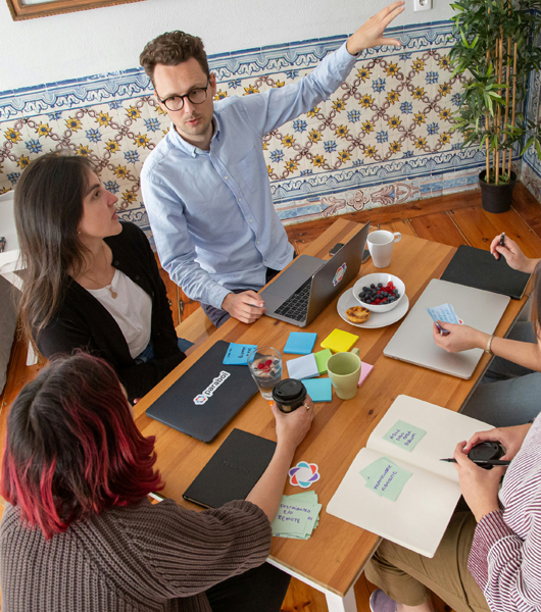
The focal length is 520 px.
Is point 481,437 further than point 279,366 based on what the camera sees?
No

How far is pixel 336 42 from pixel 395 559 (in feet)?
8.51

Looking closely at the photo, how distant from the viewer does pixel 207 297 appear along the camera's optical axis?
5.88 ft

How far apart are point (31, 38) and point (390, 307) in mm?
2354

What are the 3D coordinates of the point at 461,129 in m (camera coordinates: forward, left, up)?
(2.97, -1.10, 1.02)

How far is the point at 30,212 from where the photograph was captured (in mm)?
1537

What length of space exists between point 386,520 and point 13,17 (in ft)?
9.19

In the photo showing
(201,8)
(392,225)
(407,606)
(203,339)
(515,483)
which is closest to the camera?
(515,483)

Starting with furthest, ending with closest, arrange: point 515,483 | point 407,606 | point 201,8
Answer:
point 201,8
point 407,606
point 515,483

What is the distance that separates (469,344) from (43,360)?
131cm

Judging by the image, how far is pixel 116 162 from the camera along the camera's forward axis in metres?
3.02

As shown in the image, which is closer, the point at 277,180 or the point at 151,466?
the point at 151,466

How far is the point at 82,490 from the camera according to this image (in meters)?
0.91

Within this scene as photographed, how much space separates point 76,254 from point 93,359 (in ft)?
2.30

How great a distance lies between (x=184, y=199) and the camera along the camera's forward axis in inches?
74.5

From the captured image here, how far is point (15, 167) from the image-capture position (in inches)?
116

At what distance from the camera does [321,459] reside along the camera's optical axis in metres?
1.15

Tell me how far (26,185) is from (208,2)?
5.48 feet

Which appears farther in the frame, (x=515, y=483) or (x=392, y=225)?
(x=392, y=225)

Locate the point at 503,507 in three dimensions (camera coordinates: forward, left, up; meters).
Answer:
(1.06, -0.48, -0.41)

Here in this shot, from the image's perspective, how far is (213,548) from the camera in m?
0.98

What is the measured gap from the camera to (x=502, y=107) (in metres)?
2.99

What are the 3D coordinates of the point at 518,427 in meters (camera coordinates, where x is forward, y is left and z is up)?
(1.16, -0.56, -0.27)
